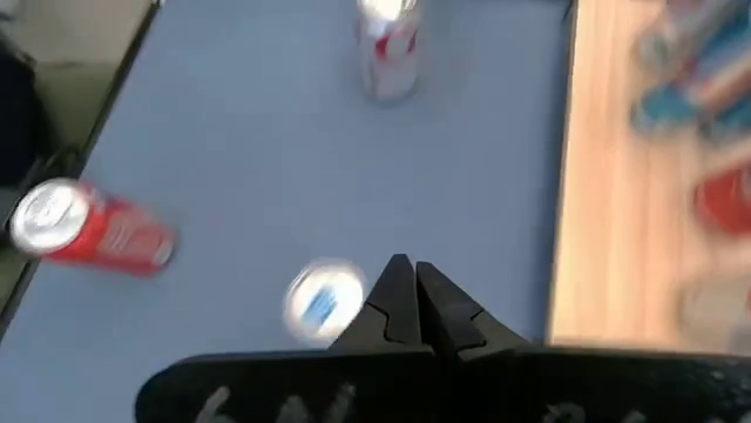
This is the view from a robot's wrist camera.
Operator: A person stands in front of the camera, facing it. Which of their hands, right or left, is farther from the red can located at (76, 225)?
Robot: left
Operator: Would nudging the red can located at (76, 225) leftward in the camera's view give it more room from the drink can located at (379, 40)?
Robot: yes
